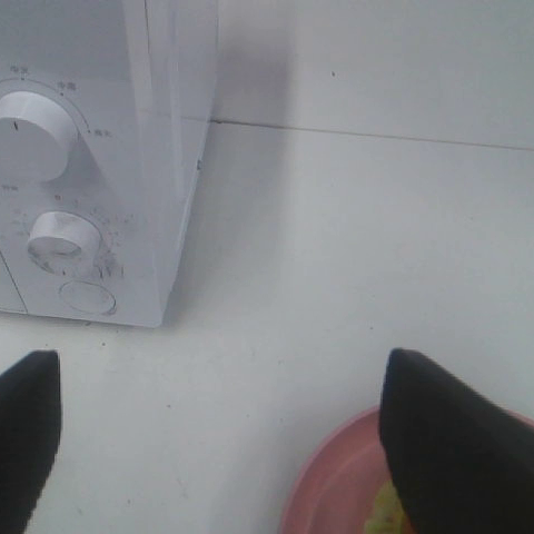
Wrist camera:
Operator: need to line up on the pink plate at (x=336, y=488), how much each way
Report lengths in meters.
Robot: Right 0.067 metres / down 0.169 metres.
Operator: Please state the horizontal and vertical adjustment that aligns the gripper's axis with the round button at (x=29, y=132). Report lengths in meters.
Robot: Left 0.078 metres / up 0.033 metres.
